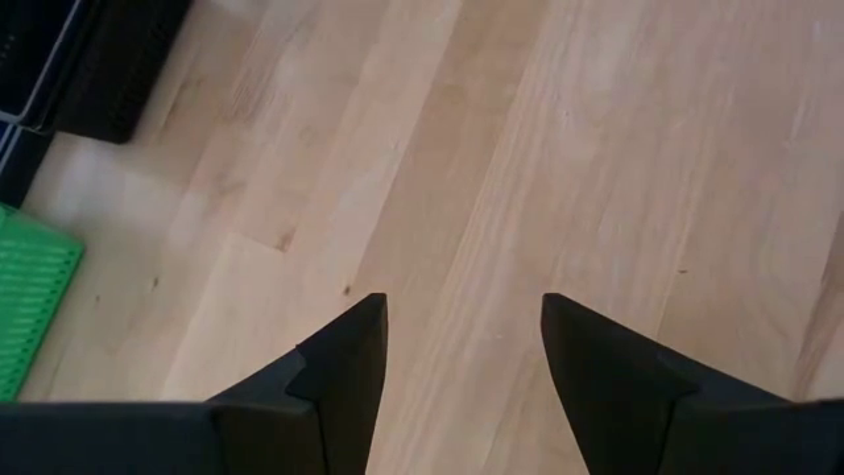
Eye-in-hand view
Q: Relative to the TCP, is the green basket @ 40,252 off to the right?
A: No
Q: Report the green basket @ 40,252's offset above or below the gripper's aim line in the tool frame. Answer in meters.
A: Down: 0.044 m
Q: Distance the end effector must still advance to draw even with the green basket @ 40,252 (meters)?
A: 0.156 m
